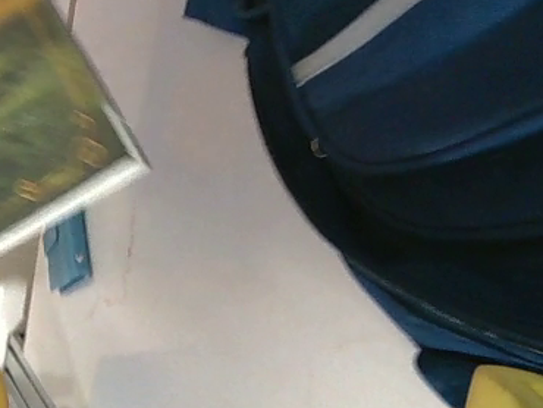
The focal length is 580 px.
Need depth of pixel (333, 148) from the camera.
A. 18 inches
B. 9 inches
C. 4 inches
B. 9 inches
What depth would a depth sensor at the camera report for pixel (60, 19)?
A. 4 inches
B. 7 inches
B. 7 inches
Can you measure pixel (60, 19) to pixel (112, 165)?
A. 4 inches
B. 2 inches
B. 2 inches
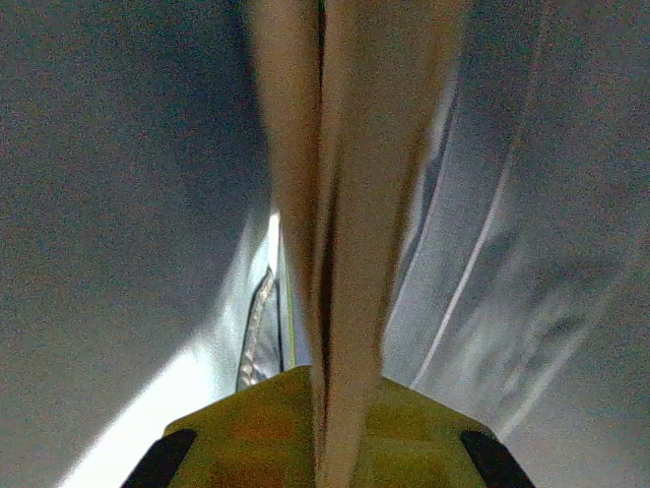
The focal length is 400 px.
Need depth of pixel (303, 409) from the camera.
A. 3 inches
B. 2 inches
A. 3 inches
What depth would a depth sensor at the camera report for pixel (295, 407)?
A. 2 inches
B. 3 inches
B. 3 inches
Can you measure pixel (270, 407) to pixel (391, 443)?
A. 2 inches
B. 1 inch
B. 1 inch
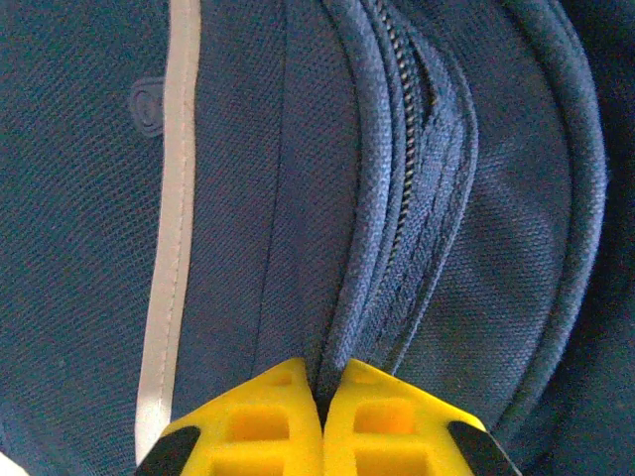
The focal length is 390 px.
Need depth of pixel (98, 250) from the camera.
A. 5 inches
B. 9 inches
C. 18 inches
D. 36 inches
A. 5 inches
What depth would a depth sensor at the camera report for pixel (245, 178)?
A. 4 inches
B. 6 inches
A. 4 inches
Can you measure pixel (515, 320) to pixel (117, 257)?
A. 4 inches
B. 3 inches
A. 4 inches
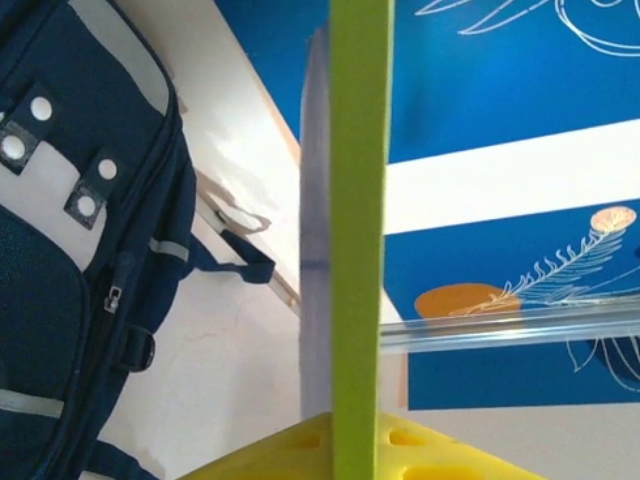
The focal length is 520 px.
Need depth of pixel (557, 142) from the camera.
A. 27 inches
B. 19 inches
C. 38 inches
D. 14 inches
B. 19 inches
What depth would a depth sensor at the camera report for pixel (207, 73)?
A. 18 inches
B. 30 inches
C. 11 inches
A. 18 inches
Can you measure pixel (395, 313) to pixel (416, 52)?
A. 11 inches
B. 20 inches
B. 20 inches
